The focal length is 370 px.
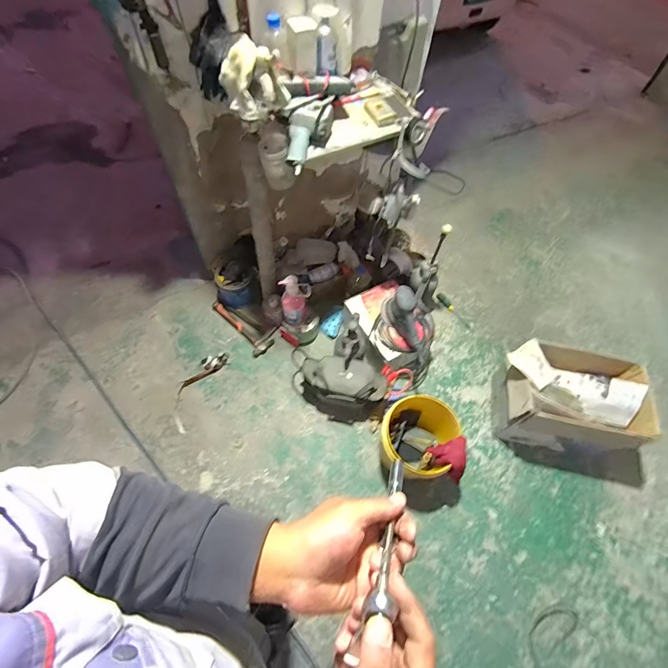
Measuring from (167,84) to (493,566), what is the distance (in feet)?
5.969

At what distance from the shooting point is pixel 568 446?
4.704 feet

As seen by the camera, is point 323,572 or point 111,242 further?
point 111,242

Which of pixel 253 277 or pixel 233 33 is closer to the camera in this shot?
pixel 233 33

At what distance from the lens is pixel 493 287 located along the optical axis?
1.787 meters

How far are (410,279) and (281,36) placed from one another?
3.094 feet

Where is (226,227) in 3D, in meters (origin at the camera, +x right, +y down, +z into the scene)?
(-0.452, -0.445, 1.529)

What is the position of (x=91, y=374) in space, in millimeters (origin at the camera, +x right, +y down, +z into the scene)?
(-999, 168, 1503)

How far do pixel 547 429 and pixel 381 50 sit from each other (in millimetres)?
1501

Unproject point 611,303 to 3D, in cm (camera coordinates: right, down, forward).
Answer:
(139.9, -15.2, 184.3)

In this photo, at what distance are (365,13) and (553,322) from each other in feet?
4.802

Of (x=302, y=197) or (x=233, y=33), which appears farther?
(x=302, y=197)

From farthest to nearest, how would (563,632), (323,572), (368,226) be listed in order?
(368,226), (563,632), (323,572)

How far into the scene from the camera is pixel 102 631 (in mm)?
213

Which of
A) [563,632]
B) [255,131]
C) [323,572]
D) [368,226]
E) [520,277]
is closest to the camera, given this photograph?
[323,572]

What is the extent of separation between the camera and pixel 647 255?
6.736 feet

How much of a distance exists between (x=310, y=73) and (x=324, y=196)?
523mm

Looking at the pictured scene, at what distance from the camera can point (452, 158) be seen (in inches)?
99.89

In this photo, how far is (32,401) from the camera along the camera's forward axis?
1.463 meters

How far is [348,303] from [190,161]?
2.546 feet

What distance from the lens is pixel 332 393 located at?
135.1 centimetres

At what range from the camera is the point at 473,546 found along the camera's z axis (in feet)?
4.156

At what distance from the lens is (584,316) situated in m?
1.782
